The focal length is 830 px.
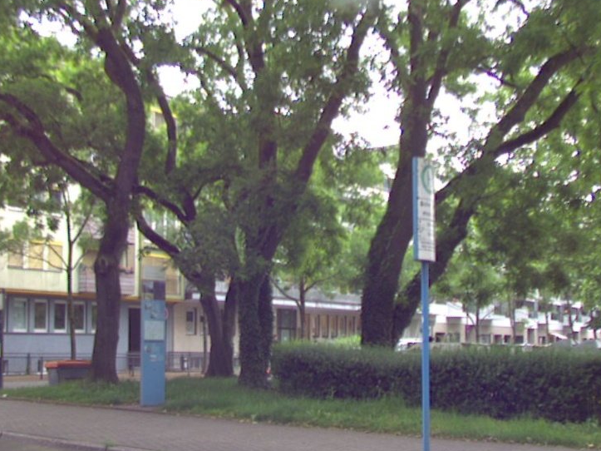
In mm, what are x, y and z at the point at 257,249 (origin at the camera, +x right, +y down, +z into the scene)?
(-1058, 573, 20125)

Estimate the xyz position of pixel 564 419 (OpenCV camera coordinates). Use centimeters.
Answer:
(434, 311, 1378)

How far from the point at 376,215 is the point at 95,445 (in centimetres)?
1196

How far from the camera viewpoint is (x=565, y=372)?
45.6ft

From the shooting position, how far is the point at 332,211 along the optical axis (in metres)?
19.8

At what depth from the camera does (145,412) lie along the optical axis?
1543 centimetres

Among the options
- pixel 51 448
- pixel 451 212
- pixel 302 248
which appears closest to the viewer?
pixel 51 448

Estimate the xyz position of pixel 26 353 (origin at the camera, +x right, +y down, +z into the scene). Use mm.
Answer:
(-14248, 6374, 41715)

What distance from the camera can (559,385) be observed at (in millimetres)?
13997

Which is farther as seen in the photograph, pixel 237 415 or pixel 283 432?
pixel 237 415

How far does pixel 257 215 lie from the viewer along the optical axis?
20261 millimetres

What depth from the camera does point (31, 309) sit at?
42.3 m

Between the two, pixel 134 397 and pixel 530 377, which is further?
pixel 134 397

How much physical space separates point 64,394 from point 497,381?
961 cm

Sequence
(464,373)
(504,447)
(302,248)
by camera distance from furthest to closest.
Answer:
(302,248)
(464,373)
(504,447)

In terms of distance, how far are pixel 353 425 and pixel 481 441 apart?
2.18m

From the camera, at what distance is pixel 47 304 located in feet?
142

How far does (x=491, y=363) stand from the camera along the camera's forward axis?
14685mm

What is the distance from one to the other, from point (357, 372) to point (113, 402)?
5.06 metres

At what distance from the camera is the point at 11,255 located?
33.0 m

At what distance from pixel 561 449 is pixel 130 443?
5.86 m

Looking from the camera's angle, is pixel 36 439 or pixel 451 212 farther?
pixel 451 212

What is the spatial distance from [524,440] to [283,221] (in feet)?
27.1
